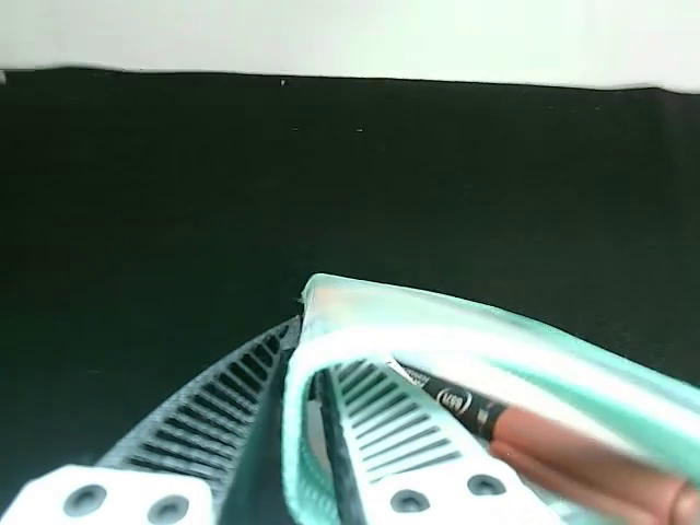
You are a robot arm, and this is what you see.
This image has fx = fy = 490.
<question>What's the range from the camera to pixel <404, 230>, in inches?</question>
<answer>Looks like 12.7 inches.</answer>
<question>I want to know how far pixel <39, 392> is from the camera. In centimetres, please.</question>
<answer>Roughly 27.7 centimetres.</answer>
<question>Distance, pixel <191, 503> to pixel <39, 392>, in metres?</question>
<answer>roughly 0.258 metres</answer>
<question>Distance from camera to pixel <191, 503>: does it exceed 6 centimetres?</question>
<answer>Yes</answer>
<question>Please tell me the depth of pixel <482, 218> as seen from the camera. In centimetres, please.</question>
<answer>32.9 centimetres from the camera.</answer>
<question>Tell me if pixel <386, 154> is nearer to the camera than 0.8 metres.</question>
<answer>Yes</answer>
